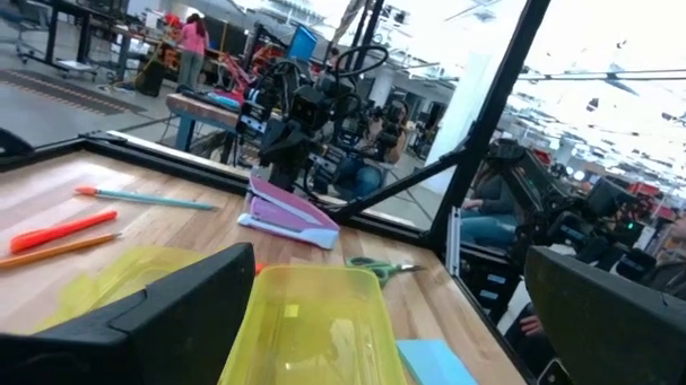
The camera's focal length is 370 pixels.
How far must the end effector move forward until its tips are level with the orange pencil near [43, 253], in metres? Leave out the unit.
0.23
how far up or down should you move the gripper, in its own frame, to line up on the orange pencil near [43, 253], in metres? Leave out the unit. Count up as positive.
-0.12
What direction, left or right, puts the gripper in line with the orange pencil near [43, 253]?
left
